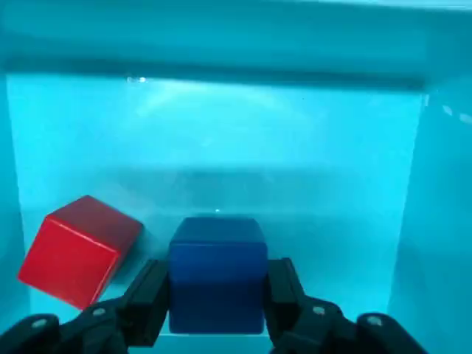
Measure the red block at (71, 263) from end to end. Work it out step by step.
Real size ≈ 6.5 cm
Edge pixels: (55, 296), (103, 204)
Apparent size = √((103 − 55)² + (296 − 204)²) = 104 px
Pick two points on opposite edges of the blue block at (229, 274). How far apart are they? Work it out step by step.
Real size ≈ 4.3 cm
Edge pixels: (169, 274), (264, 275)
Apparent size = √((264 − 169)² + (275 − 274)²) = 95 px
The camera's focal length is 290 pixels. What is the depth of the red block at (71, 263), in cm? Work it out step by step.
Depth = focal length × real size ÷ apparent size = 290 × 6.5 ÷ 104 = 18.1 cm
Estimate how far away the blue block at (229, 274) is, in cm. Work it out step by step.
Depth = focal length × real size ÷ apparent size = 290 × 4.3 ÷ 95 = 13.1 cm
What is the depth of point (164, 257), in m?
0.224
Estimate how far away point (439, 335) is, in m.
0.191
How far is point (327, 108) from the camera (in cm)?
20.9
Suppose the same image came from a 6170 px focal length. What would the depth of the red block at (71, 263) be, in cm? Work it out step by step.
Depth = focal length × real size ÷ apparent size = 6170 × 6.5 ÷ 104 = 385.6 cm
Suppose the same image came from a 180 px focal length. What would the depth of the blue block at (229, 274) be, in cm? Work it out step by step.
Depth = focal length × real size ÷ apparent size = 180 × 4.3 ÷ 95 = 8.1 cm
